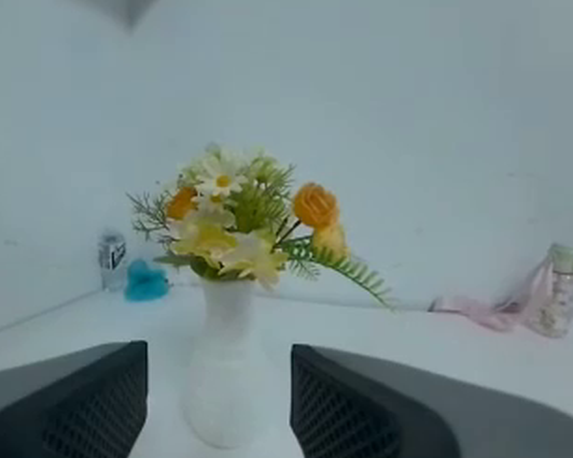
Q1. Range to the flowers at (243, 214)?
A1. 20.3 centimetres

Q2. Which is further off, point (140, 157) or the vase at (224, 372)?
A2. Point (140, 157)

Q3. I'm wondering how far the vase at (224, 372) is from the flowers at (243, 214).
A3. 16.4 centimetres

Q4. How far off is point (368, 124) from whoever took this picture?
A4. 60.5 centimetres

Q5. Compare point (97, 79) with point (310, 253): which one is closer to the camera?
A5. Point (310, 253)

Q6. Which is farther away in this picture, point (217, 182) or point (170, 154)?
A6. Point (170, 154)

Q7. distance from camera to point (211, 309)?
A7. 26.0 centimetres

